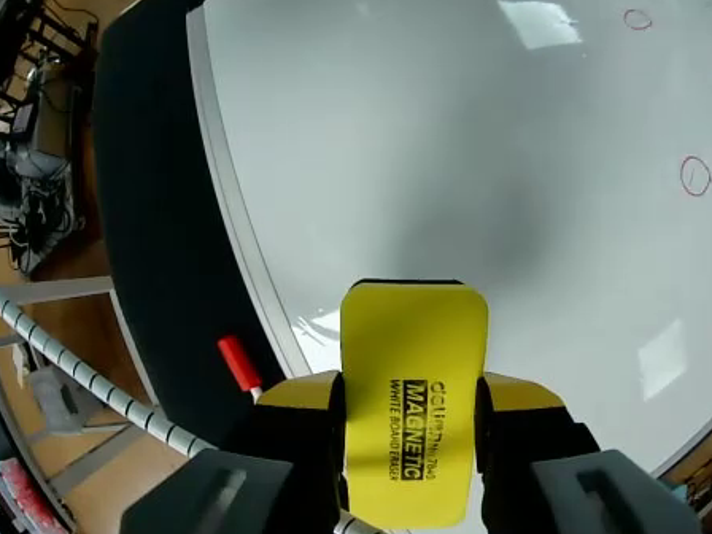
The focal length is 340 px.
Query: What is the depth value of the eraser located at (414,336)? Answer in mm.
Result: Its depth is about 95 millimetres.
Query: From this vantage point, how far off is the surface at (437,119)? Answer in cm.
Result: Close to 18.8 centimetres.
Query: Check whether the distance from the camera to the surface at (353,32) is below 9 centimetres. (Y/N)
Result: N
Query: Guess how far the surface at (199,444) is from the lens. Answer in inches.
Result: 8.9 inches, roughly.
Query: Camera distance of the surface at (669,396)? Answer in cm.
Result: It's 17.5 centimetres away.
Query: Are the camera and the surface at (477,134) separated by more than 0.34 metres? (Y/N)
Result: N
